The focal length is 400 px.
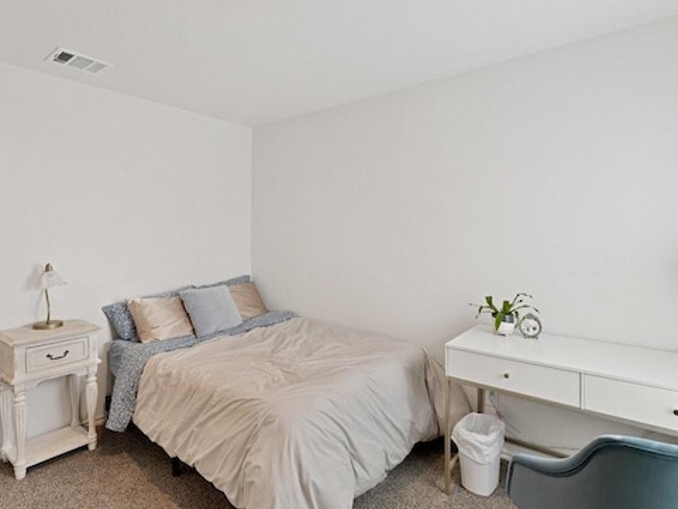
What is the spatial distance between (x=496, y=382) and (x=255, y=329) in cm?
173

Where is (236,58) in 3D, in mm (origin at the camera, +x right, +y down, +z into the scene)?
(-626, -1187, 2376)

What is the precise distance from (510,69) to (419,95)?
1.99 feet

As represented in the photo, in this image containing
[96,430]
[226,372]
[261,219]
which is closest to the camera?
[226,372]

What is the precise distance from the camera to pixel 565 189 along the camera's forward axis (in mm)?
2345

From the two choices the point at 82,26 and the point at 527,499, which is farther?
the point at 82,26

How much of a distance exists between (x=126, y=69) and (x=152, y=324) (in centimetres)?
170

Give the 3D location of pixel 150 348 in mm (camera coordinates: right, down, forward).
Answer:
(-1238, 614, 2598)

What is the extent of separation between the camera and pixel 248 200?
3946mm

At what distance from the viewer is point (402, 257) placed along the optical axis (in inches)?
117

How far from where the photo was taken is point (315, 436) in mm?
1741

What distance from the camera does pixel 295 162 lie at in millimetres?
3586

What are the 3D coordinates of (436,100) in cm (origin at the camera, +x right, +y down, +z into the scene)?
(66, -106, 278)

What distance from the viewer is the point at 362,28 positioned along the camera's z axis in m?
2.06

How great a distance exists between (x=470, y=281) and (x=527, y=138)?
937 millimetres

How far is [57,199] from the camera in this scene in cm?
260

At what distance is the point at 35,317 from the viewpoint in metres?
2.55

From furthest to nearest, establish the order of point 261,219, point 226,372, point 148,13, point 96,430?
point 261,219 → point 96,430 → point 226,372 → point 148,13

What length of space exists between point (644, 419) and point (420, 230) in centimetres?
158

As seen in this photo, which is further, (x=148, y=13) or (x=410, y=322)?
(x=410, y=322)

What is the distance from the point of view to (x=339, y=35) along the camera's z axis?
2.13 metres

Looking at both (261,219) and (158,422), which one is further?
(261,219)

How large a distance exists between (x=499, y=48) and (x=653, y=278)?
1469mm
